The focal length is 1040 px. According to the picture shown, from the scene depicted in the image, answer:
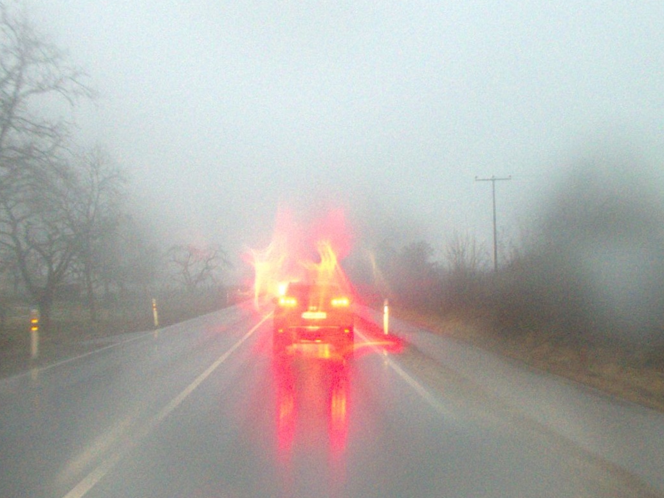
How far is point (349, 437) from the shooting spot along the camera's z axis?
2112 cm

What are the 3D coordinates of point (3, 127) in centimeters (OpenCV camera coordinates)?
(-864, -303, 2741)

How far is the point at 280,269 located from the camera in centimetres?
2129

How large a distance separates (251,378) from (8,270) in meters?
10.8

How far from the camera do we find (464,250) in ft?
145

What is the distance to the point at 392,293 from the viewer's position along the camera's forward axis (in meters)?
32.5

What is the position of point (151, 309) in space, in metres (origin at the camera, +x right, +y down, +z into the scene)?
(-7.29, 2.33, 41.91)

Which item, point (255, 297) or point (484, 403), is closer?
point (484, 403)

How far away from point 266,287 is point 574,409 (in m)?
8.77

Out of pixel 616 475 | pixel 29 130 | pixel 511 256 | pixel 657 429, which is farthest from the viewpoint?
pixel 511 256

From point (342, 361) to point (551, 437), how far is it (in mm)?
10076

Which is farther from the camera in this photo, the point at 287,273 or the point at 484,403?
the point at 287,273

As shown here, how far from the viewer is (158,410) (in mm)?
12388

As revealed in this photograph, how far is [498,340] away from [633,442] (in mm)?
21186

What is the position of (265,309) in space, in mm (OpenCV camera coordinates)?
(-1372, 1199, 21409)

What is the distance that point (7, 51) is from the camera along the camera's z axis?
87.8 feet

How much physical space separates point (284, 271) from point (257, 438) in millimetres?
11420

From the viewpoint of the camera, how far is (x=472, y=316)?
4043 cm

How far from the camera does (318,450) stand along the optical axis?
21113mm

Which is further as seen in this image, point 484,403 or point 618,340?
point 618,340

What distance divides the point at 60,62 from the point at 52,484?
20580 millimetres

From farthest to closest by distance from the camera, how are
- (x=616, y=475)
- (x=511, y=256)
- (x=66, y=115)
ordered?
1. (x=511, y=256)
2. (x=66, y=115)
3. (x=616, y=475)

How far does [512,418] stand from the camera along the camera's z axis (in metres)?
12.9
